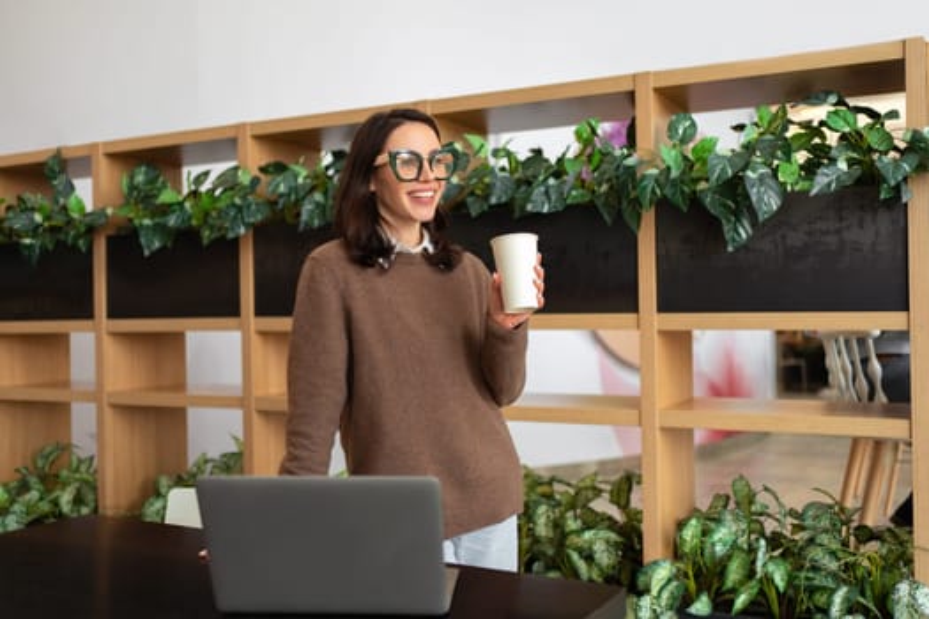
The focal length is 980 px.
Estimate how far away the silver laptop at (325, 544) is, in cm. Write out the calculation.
Opposite edges: (205, 541), (441, 542)
Real size ~ 24.9 cm
Size in pixels = sqrt((441 - 205)**2 + (542 - 541)**2) = 236 px
Depth = focal length * real size / size in pixels = 980 * 24.9 / 236 = 103.4 cm
